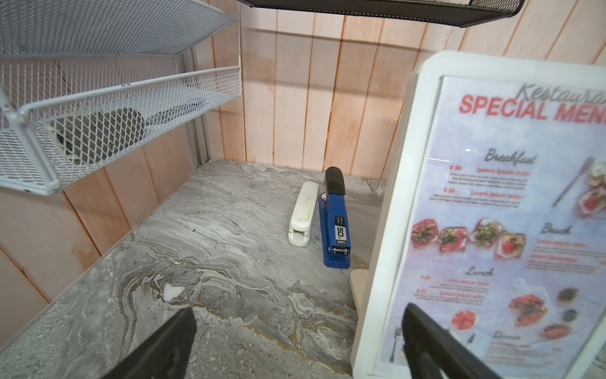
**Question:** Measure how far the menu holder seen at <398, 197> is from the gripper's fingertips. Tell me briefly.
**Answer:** Roughly 7.9 cm.

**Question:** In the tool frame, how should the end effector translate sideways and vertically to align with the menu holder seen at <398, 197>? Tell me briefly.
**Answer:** It's 5.7 cm to the right and 3.2 cm up.

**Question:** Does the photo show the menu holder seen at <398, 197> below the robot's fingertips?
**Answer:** No.

